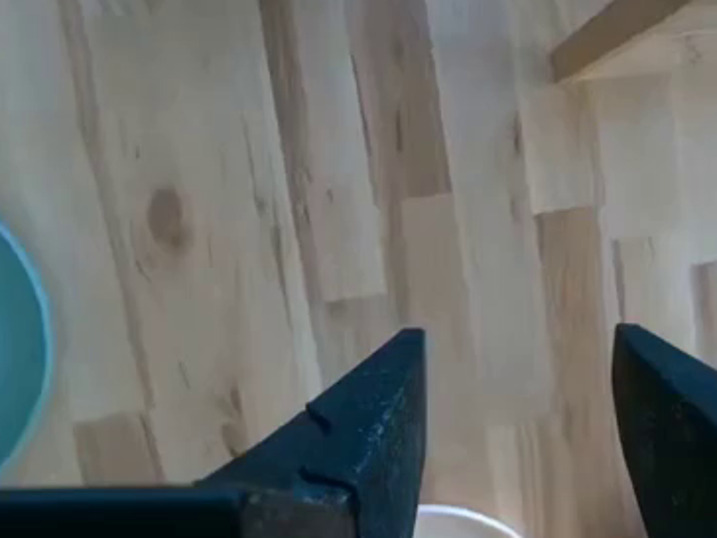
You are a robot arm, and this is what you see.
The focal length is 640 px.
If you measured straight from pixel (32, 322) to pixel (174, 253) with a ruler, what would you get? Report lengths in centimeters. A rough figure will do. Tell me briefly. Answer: The distance from pixel (32, 322) to pixel (174, 253) is 8 cm.
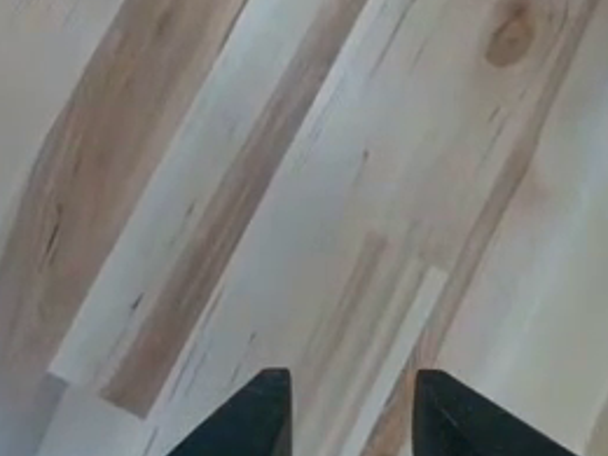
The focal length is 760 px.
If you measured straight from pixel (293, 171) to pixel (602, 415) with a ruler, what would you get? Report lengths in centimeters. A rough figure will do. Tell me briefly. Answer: The distance from pixel (293, 171) to pixel (602, 415) is 18 cm.
